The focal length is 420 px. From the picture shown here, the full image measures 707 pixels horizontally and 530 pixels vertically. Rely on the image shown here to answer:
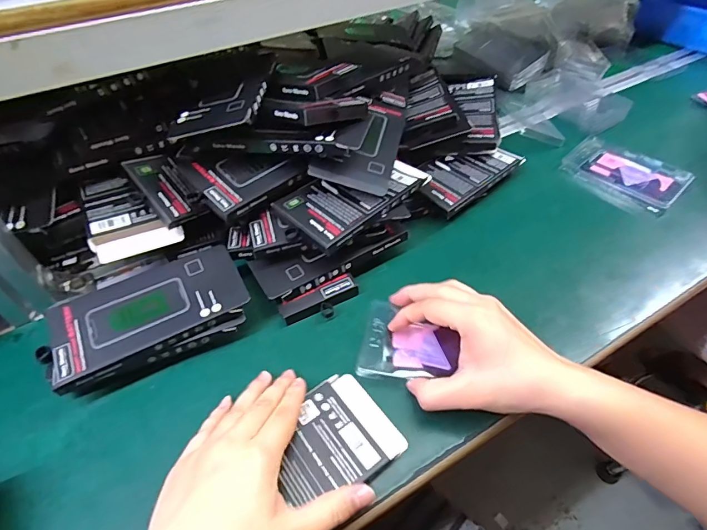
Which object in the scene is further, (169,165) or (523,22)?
(523,22)

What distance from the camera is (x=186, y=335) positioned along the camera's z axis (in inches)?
13.32

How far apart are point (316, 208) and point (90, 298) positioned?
0.681ft

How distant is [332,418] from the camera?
31.1 cm

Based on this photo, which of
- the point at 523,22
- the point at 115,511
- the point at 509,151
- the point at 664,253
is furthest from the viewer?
the point at 523,22

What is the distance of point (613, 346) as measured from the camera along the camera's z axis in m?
0.36

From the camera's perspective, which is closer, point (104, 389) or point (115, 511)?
point (115, 511)

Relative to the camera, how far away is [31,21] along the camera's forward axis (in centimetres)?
28.4

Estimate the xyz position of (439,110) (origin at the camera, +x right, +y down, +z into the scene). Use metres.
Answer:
(0.099, -0.178, 0.479)

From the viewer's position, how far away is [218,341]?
0.35 m

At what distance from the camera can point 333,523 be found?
25.5 centimetres

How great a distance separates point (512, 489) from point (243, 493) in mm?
850

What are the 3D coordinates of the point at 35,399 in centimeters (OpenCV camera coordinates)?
(-25.6, 10.9, 33.5)

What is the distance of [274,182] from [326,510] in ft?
0.89

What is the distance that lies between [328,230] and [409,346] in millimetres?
120

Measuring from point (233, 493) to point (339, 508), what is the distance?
67 millimetres

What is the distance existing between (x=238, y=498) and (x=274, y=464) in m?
0.03

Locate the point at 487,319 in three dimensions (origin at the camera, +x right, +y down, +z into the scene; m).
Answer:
(0.095, 0.038, 0.294)

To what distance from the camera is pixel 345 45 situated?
58.2 cm

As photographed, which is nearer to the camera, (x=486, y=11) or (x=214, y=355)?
(x=214, y=355)

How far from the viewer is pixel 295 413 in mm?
300

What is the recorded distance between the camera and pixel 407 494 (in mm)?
290

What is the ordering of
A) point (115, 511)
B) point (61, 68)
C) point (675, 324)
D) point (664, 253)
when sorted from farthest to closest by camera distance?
point (675, 324) > point (664, 253) > point (61, 68) > point (115, 511)
